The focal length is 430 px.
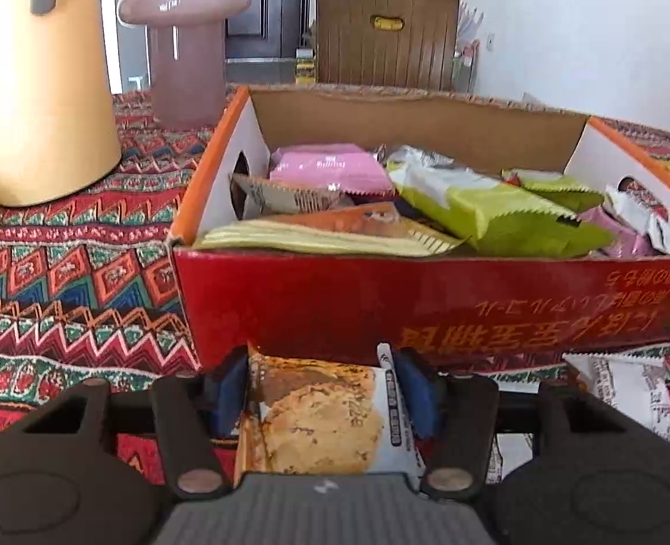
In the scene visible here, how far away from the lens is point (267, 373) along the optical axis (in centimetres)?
12.6

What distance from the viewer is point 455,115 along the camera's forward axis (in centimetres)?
33.8

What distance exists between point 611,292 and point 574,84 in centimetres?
128.6

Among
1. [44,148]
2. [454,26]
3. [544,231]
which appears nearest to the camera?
[544,231]

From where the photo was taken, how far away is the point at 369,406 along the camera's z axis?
117 millimetres

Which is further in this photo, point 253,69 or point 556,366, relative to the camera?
point 253,69

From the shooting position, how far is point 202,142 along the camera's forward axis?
1.308 feet

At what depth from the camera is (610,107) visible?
96.0 centimetres

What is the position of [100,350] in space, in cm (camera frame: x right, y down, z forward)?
(-11.7, 4.0, 18.9)

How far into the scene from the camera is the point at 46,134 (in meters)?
0.266

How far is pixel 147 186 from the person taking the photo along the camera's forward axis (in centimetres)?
32.5

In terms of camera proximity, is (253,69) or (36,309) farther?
(253,69)

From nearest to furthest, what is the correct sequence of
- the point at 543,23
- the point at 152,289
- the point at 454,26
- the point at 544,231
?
the point at 544,231 < the point at 152,289 < the point at 454,26 < the point at 543,23

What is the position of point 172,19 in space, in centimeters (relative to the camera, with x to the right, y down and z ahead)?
(-16.0, -24.9, 34.9)

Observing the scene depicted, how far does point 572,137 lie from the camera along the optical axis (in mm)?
354

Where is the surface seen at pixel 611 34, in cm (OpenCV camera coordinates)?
(78.9, -65.5, 88.3)

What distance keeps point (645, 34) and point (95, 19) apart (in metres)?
1.176

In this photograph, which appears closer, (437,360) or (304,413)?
(304,413)

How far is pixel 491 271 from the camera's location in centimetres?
15.2

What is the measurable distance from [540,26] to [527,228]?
5.136 ft

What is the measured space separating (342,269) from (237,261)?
0.036 metres

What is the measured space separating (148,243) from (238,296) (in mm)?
136

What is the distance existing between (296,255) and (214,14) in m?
0.353
